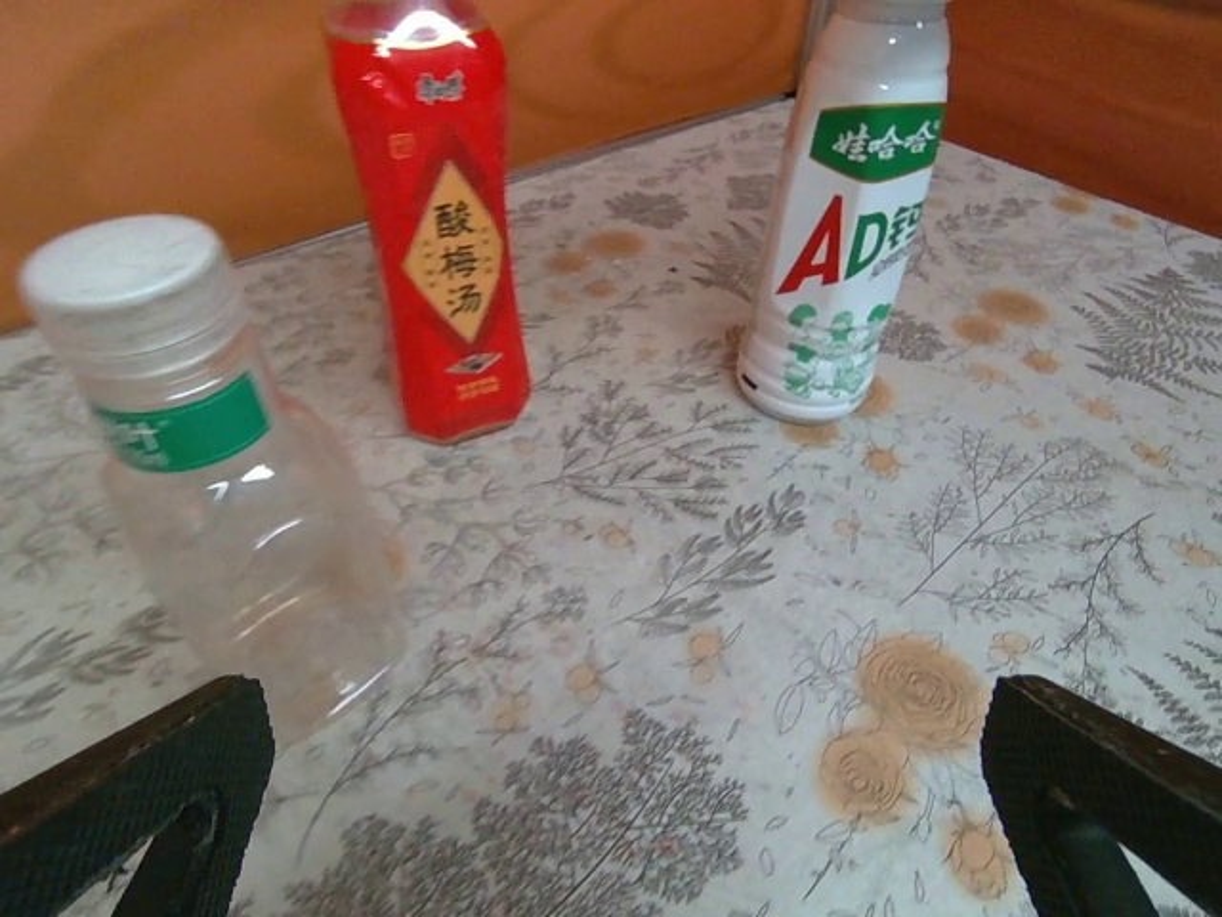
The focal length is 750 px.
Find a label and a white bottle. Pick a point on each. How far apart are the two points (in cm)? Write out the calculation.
Label: pixel (188, 438), depth: about 17.1 cm
White bottle: pixel (863, 138), depth: about 27.4 cm
Difference across the image: about 22.2 cm
Depth difference = 27.4 - 17.1 = 10.3 cm
Straight-line distance = sqrt(difference across the image^2 + depth difference^2) = sqrt(22.2^2 + 10.3^2) = 24.5 cm
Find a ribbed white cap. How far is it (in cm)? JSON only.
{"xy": [134, 297], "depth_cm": 14.8}
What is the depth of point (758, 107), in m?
0.696
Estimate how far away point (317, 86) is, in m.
0.486
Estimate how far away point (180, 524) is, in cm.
18.1
